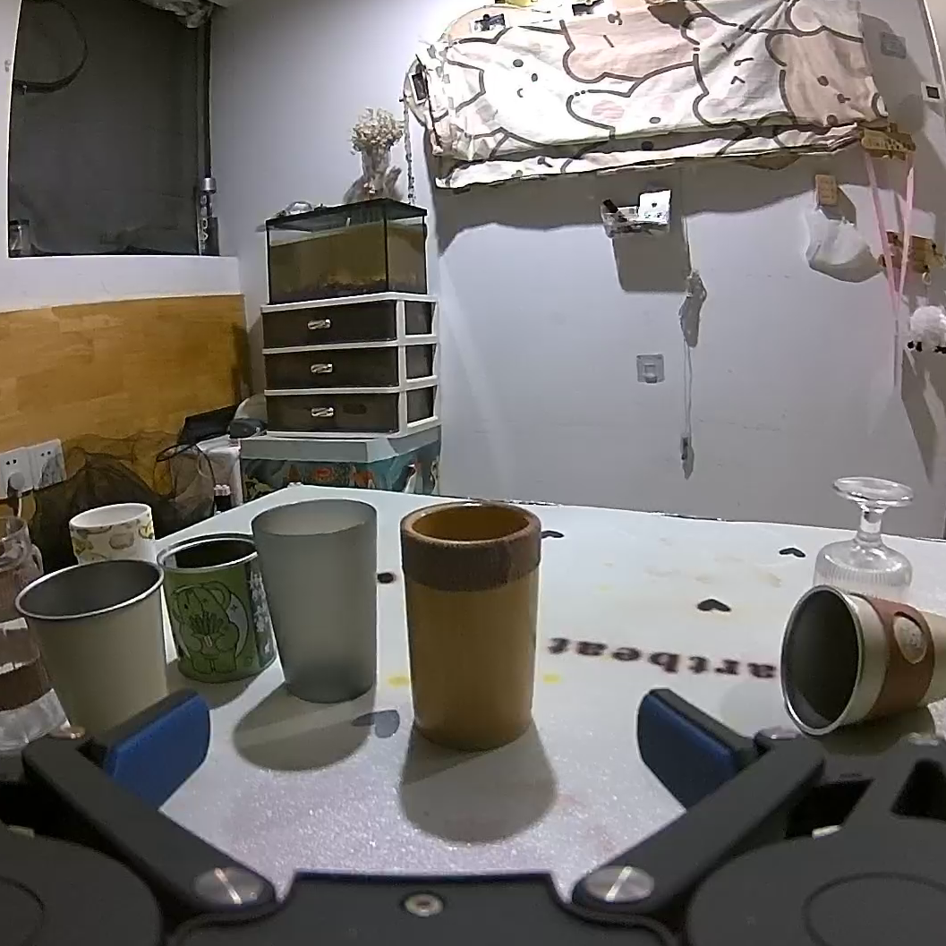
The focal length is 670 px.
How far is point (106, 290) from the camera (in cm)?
123.4
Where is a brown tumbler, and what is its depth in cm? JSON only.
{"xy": [471, 557], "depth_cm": 30.6}
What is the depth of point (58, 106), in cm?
107.4
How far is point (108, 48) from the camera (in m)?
1.15
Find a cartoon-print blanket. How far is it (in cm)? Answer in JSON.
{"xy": [605, 80], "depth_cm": 105.7}
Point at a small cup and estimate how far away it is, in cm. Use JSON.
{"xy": [884, 674], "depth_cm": 28.2}
